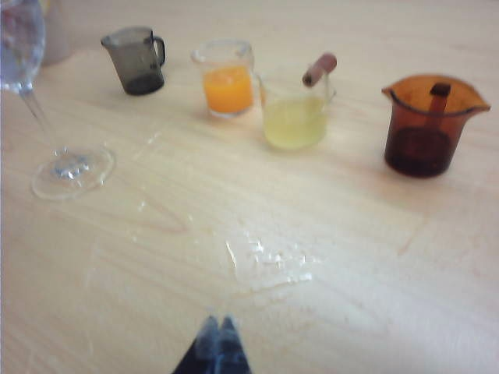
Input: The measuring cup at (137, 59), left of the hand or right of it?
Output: left
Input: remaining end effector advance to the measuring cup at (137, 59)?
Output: around 35 cm
